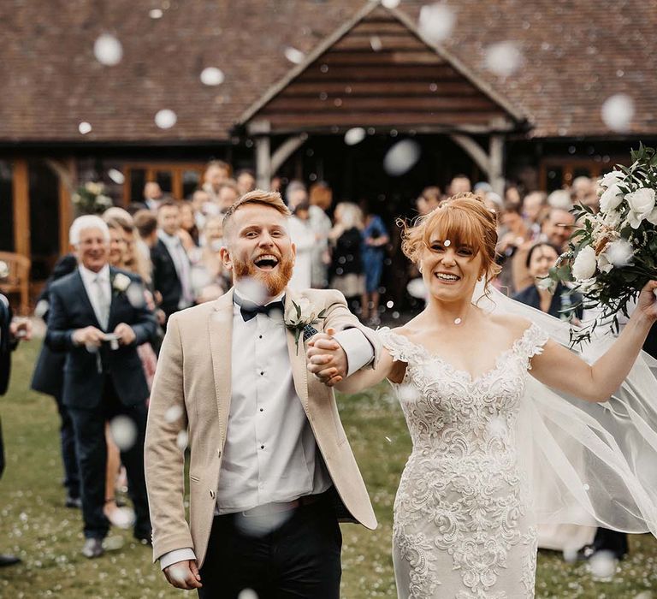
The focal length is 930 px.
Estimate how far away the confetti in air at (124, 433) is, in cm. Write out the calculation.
Endpoints: (123, 415), (123, 451)
Real span ≈ 23.0 cm
Span in pixels = 451 - 415 = 36 px
Depth = focal length × real span / span in pixels = 930 × 23.0 / 36 = 594.2 cm
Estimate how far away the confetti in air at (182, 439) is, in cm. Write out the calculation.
Endpoints: (184, 430), (182, 450)
Real span ≈ 6.8 cm
Span in pixels = √((184 - 182)² + (450 - 430)²) = 20 px
Depth = focal length × real span / span in pixels = 930 × 6.8 / 20 = 316.2 cm
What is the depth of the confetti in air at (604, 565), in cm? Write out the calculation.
Endpoints: (586, 565), (617, 565)
Real span ≈ 19.1 cm
Span in pixels = 617 - 586 = 31 px
Depth = focal length × real span / span in pixels = 930 × 19.1 / 31 = 573.0 cm
